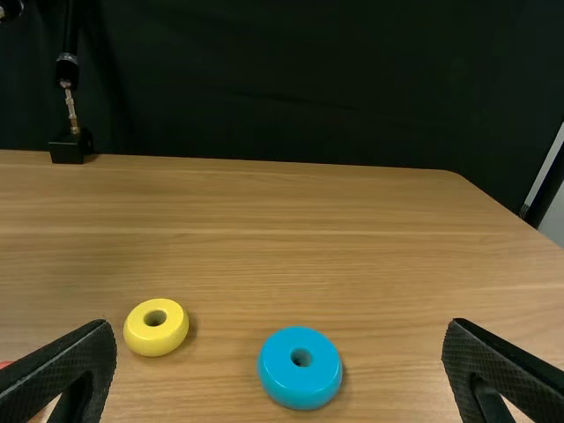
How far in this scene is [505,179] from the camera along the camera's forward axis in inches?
30.65

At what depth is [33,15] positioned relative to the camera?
544 mm

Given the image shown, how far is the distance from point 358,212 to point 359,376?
268mm

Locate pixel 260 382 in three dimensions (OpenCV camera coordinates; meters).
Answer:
(-0.012, 0.126, 0.253)

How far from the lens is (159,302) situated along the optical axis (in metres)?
0.282

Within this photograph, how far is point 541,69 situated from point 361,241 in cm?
57.6

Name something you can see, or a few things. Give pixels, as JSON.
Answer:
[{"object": "yellow ring", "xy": [139, 338]}]

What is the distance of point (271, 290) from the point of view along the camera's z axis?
0.338 meters

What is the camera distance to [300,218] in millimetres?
465

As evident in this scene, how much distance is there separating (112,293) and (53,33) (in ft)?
1.620

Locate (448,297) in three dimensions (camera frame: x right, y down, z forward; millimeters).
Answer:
(179, 88, 355)

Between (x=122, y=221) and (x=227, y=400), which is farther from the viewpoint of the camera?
(x=122, y=221)

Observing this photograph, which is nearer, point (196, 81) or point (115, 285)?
point (115, 285)

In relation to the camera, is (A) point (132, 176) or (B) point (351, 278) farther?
(A) point (132, 176)

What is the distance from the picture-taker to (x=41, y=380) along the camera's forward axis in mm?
68

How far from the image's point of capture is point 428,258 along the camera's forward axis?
1.349ft

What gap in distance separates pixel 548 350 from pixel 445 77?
1.750 feet

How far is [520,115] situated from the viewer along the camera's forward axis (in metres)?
0.709
